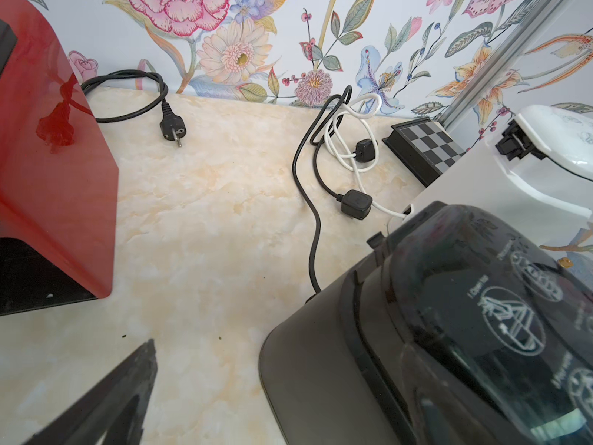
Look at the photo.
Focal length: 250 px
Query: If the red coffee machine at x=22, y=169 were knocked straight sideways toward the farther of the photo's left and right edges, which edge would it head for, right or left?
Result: Right.
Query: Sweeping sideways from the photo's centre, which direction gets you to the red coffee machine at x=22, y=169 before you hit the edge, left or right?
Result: Left.
